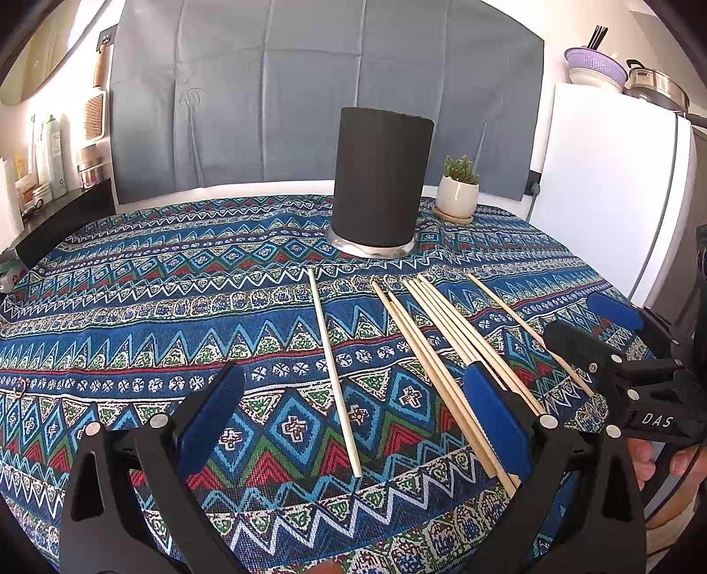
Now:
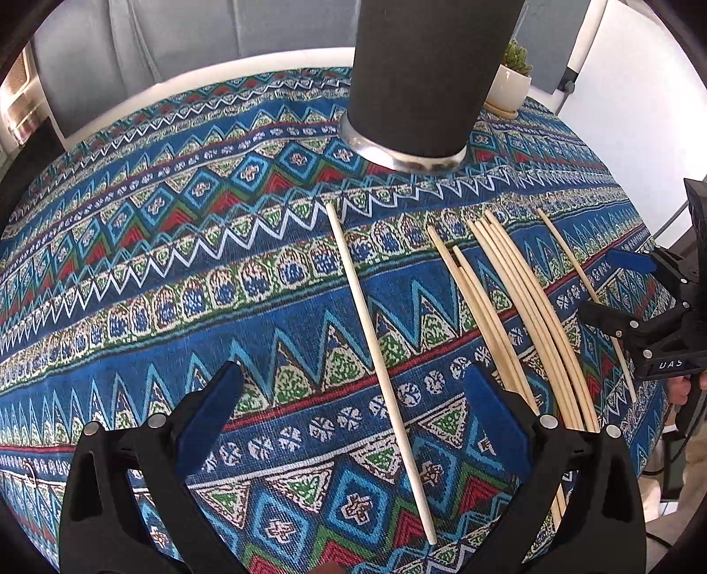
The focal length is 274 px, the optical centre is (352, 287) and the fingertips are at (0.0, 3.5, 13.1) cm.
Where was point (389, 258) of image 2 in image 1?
[342, 295]
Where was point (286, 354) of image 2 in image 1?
[269, 331]
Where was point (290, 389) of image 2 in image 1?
[267, 347]
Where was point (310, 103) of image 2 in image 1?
[310, 218]
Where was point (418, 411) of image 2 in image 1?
[349, 370]
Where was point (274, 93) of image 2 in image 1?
[285, 209]
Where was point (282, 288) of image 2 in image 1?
[274, 303]
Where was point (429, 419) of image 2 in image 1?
[357, 376]
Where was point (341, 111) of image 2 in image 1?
[328, 224]
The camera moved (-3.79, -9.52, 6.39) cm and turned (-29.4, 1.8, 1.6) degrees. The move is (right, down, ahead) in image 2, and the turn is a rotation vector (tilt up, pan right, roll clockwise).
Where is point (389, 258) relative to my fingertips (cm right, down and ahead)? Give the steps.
In image 1: (342, 295)
Lens distortion: small
Corrected for the turn = (342, 295) rotated by (29.4, -1.8, -1.6) degrees = (329, 143)
Parallax in y = 143 - 258 = -115 px
Pixels from centre = 143 - 287 = -144 px
Depth = (focal length × move down - pixels from centre × move ahead) / parallax = (274 × (-9.52) - (-144) × 6.39) / (-115) = (-2608.48 - (-920.16)) / (-115) = -1688.32 / (-115) = 14.7 cm
Right of the camera = (x - centre x) × depth / focal length = (389 - 352) × 14.7 / 274 = 2.0 cm
Down from the camera = (y - centre y) × depth / focal length = (258 - 287) × 14.7 / 274 = -1.6 cm
From the fingertips = (right, down, depth) - fingertips = (2.0, -1.6, 14.7) - (0.0, 3.5, 13.1) = (2.0, -5.1, 1.6) cm
Would the fingertips close on that exact spot? no
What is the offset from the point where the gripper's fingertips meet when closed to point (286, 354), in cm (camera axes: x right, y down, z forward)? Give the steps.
In image 1: (269, 331)
Lens distortion: small
Corrected for the turn = (269, 331) rotated by (29.4, -1.8, -1.6) degrees = (254, 188)
Parallax in y = 188 - 354 = -166 px
Pixels from centre = 188 - 287 = -99 px
Depth = (focal length × move down - pixels from centre × move ahead) / parallax = (274 × (-9.52) - (-99) × 6.39) / (-166) = (-2608.48 - (-632.61)) / (-166) = -1975.87 / (-166) = 11.9 cm
Right of the camera ≈ -3.0 cm
Down from the camera ≈ 3.1 cm
From the fingertips = (right, down, depth) - fingertips = (-3.0, 3.1, 11.9) - (0.0, 3.5, 13.1) = (-3.0, -0.4, -1.2) cm
Would the fingertips close on that exact spot? maybe
